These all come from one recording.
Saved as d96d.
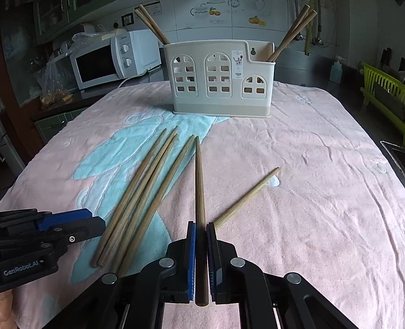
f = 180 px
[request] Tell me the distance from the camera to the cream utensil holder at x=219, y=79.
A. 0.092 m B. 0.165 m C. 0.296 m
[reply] C. 0.296 m
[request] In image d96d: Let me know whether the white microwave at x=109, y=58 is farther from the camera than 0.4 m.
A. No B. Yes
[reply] B. Yes
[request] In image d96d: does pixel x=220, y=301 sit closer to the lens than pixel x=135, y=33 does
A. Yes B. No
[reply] A. Yes
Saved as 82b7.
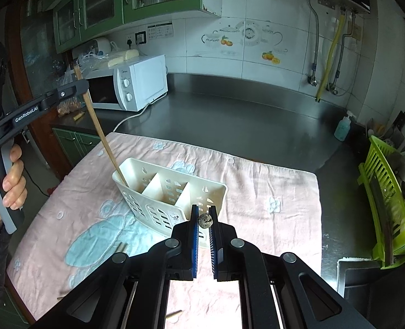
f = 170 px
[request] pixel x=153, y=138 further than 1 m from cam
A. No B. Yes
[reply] A. No
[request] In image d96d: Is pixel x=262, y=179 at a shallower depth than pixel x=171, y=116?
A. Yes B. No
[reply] A. Yes
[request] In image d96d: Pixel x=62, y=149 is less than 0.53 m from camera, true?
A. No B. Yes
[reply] B. Yes
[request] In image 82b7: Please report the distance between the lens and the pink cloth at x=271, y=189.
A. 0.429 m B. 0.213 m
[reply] A. 0.429 m
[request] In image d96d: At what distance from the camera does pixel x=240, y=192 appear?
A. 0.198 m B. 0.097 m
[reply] A. 0.198 m
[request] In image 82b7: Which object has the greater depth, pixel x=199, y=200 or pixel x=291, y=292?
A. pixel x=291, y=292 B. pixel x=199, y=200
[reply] B. pixel x=199, y=200
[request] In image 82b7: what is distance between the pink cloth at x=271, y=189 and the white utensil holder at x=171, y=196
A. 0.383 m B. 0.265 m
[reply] B. 0.265 m
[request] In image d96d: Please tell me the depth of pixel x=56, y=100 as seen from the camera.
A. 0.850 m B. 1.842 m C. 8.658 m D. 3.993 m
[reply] A. 0.850 m
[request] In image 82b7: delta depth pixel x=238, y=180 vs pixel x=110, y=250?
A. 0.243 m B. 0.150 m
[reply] B. 0.150 m
